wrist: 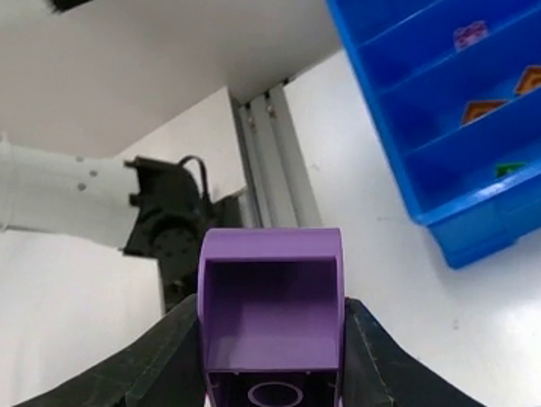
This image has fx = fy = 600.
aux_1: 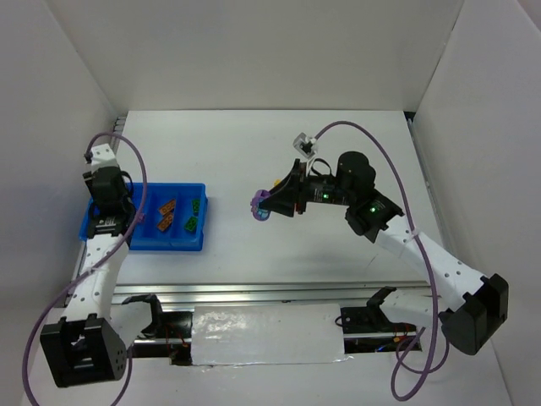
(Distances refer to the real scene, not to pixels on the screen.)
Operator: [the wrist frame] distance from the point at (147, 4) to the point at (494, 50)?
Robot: 398 mm
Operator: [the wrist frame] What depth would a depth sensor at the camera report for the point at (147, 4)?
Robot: 706 mm
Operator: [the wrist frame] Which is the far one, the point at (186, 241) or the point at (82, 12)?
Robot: The point at (82, 12)
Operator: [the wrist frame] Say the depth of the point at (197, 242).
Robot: 519 mm
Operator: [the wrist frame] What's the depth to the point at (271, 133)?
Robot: 720 mm
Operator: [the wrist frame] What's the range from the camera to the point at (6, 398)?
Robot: 697 mm
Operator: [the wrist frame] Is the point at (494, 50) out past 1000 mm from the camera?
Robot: No
